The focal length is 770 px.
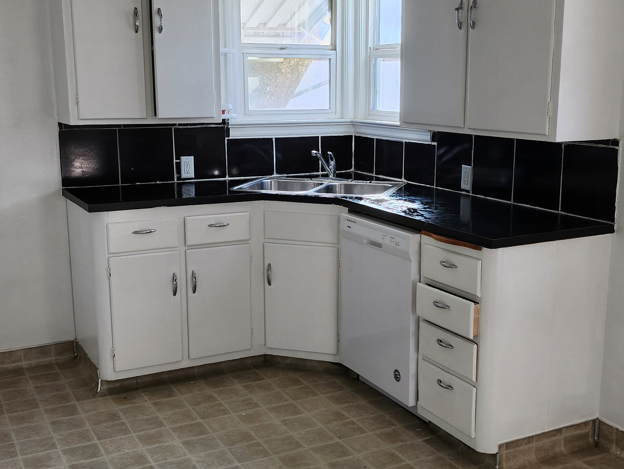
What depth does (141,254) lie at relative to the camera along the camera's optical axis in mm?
3547

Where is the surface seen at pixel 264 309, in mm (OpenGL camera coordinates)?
(-240, -380, -3879)

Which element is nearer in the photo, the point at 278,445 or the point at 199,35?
the point at 278,445

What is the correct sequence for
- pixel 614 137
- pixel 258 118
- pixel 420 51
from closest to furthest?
pixel 614 137, pixel 420 51, pixel 258 118

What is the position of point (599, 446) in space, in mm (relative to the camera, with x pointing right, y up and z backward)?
(1151, -851, -3085)

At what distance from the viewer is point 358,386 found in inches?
145

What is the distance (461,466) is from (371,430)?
0.44 m

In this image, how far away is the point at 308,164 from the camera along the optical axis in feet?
14.6

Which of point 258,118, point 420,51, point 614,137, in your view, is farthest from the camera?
point 258,118

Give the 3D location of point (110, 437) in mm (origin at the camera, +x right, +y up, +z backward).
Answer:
(-834, -841, -3184)

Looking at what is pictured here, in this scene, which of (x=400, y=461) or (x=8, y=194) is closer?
(x=400, y=461)

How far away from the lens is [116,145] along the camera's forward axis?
395 centimetres

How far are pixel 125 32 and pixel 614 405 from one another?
2.70 m

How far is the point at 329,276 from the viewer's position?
371 cm

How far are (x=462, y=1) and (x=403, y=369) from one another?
154 cm

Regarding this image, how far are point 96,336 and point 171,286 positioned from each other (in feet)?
1.41

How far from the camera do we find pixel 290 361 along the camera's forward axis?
395 cm

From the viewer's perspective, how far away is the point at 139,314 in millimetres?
3586

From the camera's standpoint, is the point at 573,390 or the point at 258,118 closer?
the point at 573,390

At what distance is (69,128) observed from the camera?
3.87 meters

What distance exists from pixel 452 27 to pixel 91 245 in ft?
6.09

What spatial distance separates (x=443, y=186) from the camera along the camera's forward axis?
387 cm

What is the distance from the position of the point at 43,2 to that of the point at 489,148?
7.32 ft
